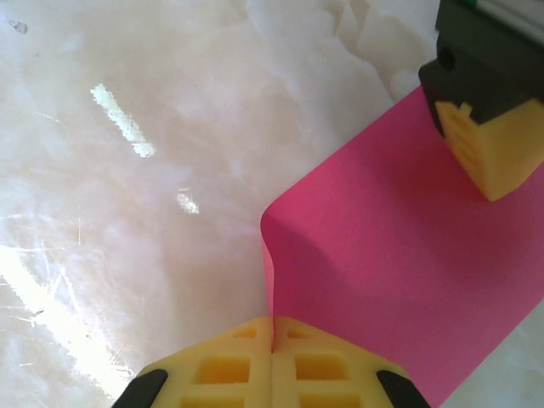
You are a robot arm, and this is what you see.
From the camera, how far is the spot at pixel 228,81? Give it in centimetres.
The camera is 12.0 centimetres from the spot at pixel 228,81.
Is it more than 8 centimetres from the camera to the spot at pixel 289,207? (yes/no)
yes
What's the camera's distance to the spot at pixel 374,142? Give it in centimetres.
I'd say 12.6 centimetres.
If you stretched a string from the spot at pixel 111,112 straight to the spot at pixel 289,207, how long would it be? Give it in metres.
Best guess: 0.069 metres.
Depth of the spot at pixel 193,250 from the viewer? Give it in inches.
The camera is 4.5 inches from the spot at pixel 193,250.
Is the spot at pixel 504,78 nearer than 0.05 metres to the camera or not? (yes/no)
no
